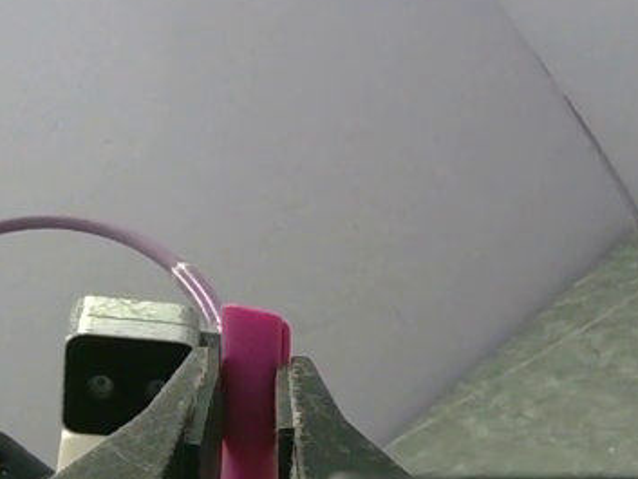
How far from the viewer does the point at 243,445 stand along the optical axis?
0.467ft

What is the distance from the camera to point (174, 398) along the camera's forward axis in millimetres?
117

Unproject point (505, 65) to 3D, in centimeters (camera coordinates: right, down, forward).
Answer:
(20.2, -18.8, 87.2)

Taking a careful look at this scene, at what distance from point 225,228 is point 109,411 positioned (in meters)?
0.547

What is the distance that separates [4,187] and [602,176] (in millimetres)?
642

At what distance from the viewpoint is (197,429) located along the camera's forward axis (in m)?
0.107

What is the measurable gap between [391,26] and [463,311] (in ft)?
1.029

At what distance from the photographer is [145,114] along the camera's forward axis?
772 mm

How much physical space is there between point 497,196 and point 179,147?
34.8cm

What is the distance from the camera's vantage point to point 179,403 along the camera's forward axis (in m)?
0.114

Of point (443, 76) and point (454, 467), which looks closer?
point (454, 467)

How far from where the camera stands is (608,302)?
78.2 centimetres

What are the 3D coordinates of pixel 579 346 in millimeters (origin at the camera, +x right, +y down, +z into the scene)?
(244, 101, 743)

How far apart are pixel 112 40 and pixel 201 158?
0.465ft

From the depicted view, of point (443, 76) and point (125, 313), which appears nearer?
point (125, 313)

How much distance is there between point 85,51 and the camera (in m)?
0.759

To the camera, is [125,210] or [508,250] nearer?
[125,210]

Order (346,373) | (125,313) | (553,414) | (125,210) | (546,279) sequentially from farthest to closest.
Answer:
1. (546,279)
2. (346,373)
3. (125,210)
4. (553,414)
5. (125,313)

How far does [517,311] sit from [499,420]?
0.189m

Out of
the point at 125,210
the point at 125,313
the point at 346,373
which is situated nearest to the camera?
the point at 125,313

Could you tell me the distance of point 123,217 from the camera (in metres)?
0.766

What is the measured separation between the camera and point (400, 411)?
0.836 metres

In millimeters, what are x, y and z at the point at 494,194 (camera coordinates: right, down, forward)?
(190, -49, 867)
